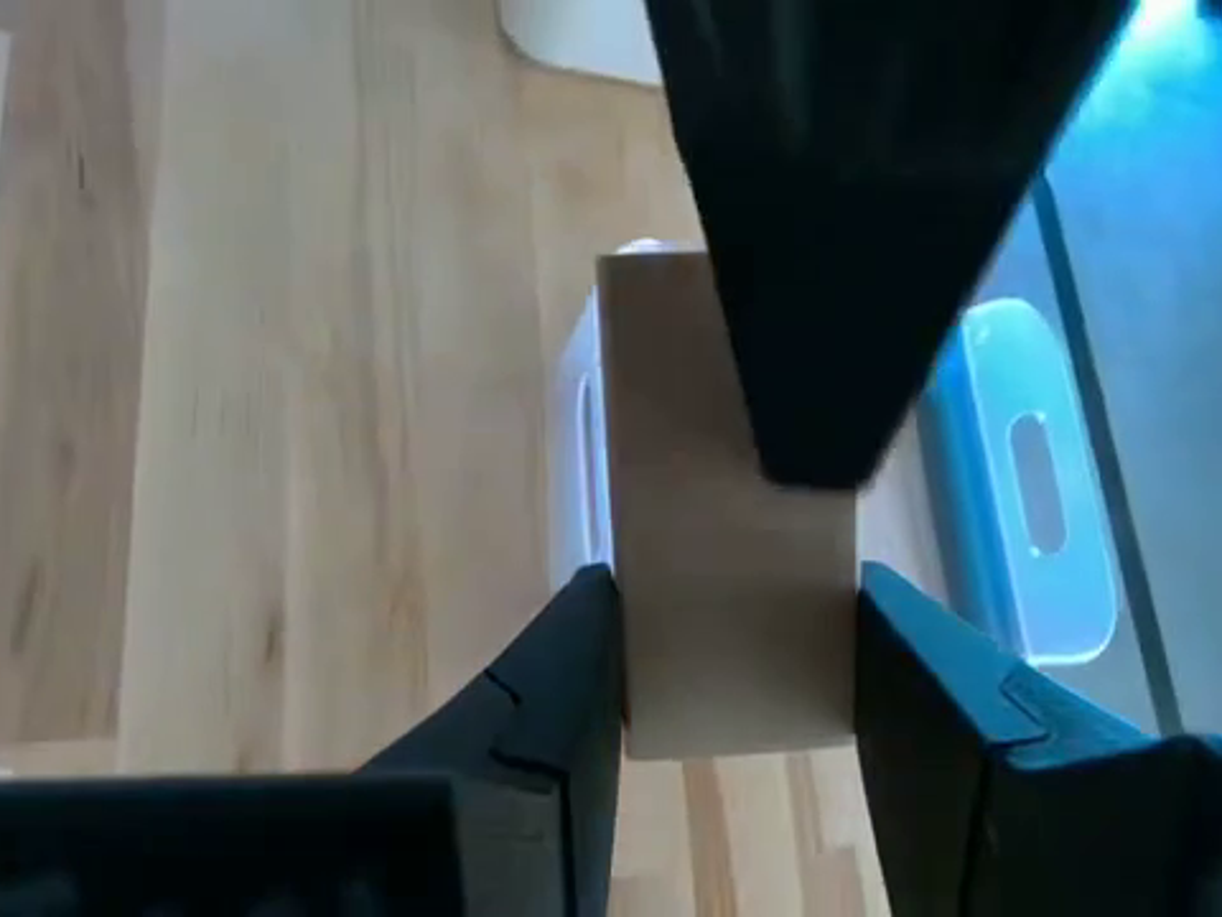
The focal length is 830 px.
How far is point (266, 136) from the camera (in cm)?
30.6
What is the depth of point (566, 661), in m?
0.078
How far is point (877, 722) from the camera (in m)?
0.077
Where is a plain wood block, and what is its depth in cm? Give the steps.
Position in the image: (737, 548)
Edge pixels: (611, 508), (845, 494)
Apparent size = sqrt((845 - 611)^2 + (508 - 494)^2) = 234 px
Actual size ≈ 2.7 cm
Depth = focal length * actual size / apparent size = 830 * 2.7 / 234 = 9.6 cm
